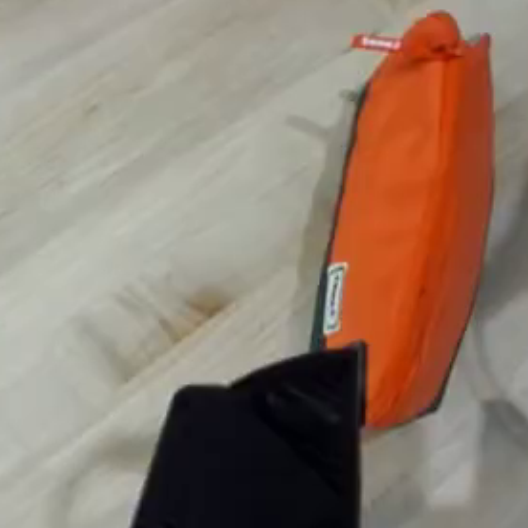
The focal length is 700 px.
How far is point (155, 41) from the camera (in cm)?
43.9
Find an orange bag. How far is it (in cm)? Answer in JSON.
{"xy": [404, 257], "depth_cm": 33.5}
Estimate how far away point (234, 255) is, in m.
0.41
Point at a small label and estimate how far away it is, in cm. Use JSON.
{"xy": [331, 305], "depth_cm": 36.8}
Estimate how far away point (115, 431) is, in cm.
37.8
